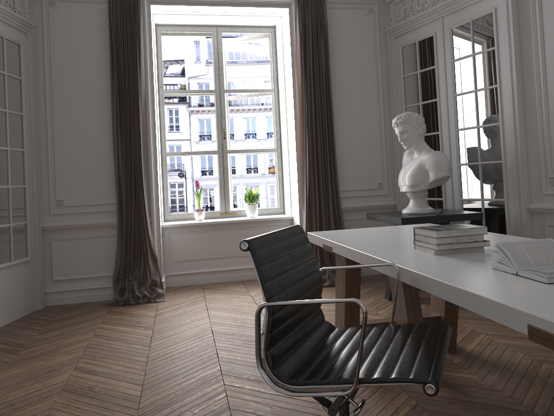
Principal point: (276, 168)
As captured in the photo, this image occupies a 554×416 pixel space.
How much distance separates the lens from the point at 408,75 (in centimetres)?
515

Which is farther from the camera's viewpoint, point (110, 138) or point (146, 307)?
point (110, 138)

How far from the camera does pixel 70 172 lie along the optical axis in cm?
477

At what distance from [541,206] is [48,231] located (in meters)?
4.49

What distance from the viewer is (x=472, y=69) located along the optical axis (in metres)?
4.42

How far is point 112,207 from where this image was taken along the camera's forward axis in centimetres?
484

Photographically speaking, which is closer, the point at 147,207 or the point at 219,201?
the point at 147,207

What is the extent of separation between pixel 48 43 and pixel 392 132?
12.4 ft

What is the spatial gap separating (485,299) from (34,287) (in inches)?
170

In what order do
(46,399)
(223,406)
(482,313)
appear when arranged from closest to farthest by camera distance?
(482,313) < (223,406) < (46,399)

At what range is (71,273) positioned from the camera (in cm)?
474

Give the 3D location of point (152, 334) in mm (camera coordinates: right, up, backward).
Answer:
(-933, -1241, -3595)

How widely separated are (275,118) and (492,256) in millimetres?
4148

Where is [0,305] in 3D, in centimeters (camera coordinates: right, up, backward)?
(-231, -114, -400)

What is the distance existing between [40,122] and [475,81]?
13.7 feet

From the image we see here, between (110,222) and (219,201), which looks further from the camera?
(219,201)

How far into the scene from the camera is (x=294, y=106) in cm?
526

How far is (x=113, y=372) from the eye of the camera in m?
2.89

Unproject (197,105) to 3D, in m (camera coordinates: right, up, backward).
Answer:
(-1.42, 1.13, -8.57)

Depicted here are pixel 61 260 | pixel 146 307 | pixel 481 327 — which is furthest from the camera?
pixel 61 260

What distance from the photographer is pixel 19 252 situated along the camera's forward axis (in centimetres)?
429

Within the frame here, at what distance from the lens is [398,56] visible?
5.28 meters

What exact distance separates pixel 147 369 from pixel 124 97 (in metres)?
2.82
